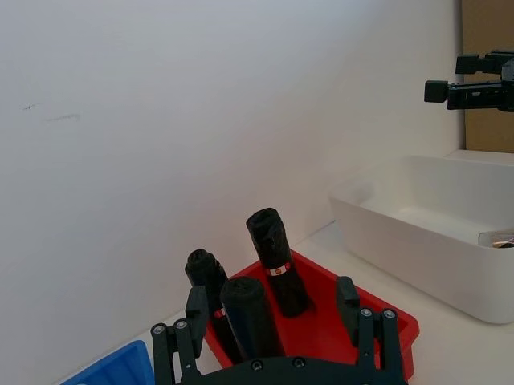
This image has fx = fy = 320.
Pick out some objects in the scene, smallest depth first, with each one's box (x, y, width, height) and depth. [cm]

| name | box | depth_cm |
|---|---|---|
| black cylindrical bottle | [220, 277, 64, 82] | 27.2 |
| black cylindrical bottle | [185, 249, 57, 114] | 35.4 |
| blue plastic tray | [62, 340, 92, 45] | 39.0 |
| black cylindrical bottle | [247, 208, 62, 109] | 39.3 |
| red plastic tray | [206, 251, 213, 129] | 41.6 |
| white plastic bin | [330, 156, 184, 167] | 57.9 |

